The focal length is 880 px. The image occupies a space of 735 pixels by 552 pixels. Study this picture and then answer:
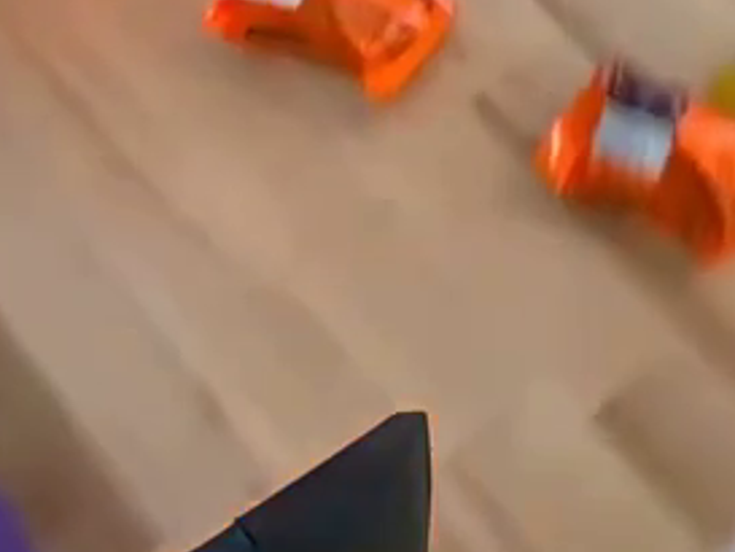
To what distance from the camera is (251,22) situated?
0.326 m

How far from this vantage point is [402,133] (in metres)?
0.320

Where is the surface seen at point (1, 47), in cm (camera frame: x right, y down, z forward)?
(-13.7, -8.8, 37.4)

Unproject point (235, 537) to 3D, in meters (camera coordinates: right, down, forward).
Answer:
(-0.010, 0.022, 0.075)

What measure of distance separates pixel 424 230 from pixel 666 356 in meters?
0.094

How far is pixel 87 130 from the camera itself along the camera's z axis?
1.166 feet

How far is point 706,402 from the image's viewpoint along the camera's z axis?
0.269 metres

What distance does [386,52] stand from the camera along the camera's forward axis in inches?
12.19

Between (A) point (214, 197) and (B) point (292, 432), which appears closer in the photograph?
(B) point (292, 432)

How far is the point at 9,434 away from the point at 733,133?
0.269 metres

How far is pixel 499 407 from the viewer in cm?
28.8

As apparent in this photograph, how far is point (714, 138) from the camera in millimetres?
263

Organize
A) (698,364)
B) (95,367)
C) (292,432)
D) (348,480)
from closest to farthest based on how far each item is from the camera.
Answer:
(348,480)
(698,364)
(292,432)
(95,367)

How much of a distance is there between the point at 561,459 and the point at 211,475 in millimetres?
119

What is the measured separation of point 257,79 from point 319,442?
0.447ft

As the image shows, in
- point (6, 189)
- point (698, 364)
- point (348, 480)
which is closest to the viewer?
point (348, 480)

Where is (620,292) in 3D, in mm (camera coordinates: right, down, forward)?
(85, 5, 285)

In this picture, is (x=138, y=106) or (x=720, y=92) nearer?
(x=720, y=92)

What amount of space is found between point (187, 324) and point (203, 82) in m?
0.092

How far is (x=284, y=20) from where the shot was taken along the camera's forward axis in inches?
12.54

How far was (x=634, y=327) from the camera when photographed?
282 mm

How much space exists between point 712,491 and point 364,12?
0.650 feet

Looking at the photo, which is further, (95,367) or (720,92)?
(95,367)
